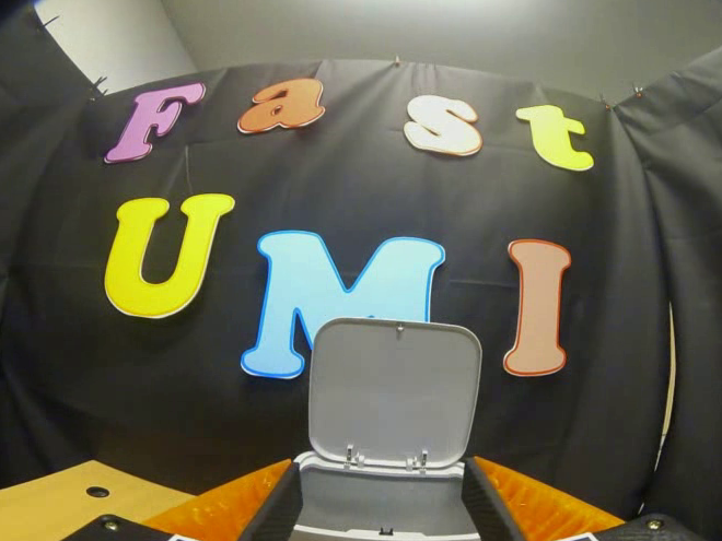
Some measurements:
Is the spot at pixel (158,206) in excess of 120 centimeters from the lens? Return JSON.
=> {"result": false}
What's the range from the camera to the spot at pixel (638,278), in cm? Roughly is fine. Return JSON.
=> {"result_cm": 63}
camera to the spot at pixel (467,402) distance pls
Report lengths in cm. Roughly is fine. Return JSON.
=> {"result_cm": 37}
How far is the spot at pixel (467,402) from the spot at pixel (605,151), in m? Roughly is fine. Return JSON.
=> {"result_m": 0.90}
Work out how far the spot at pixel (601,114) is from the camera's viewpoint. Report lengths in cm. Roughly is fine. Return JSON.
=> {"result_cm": 81}
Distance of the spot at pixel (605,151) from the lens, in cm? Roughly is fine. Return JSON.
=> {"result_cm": 76}
